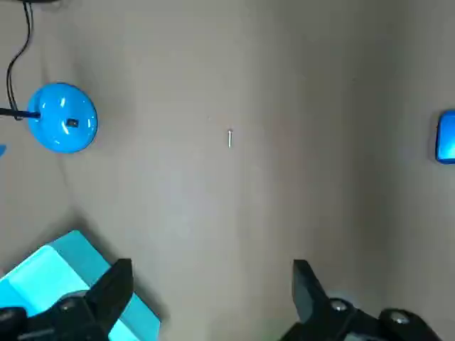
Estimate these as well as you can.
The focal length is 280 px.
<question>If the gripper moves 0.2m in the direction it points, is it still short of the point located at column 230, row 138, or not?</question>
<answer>yep</answer>
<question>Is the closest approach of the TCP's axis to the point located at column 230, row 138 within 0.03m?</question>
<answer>nope</answer>
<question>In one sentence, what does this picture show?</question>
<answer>A view from above of a plain grey-beige surface with a shiny blue round object, a light blue box, a tiny thin metallic piece and a small blue object at the right edge, with two black gripper fingers at the bottom.</answer>
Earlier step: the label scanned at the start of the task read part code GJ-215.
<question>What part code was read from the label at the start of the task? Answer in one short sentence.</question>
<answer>The part code was GJ-215.</answer>
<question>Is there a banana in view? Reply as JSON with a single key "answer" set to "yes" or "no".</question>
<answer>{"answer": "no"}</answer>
